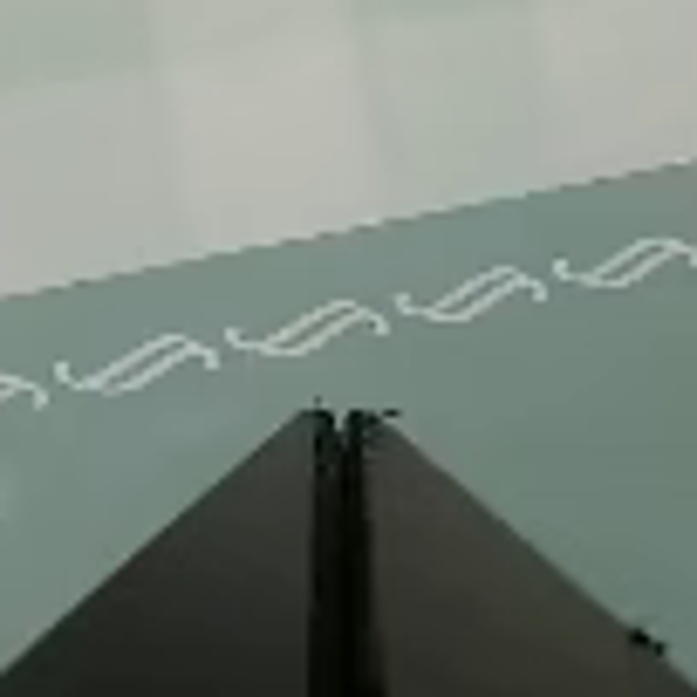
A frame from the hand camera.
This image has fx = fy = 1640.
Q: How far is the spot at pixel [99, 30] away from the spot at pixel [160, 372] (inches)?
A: It's about 2.7 inches.
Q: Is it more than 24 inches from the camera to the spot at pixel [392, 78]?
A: No.
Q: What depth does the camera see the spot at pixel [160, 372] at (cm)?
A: It's about 32.7 centimeters away.
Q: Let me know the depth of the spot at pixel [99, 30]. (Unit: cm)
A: I'd say 31.9 centimeters.
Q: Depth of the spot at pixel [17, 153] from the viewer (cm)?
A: Roughly 31.8 centimeters.
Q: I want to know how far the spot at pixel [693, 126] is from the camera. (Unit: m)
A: Approximately 0.343 meters.
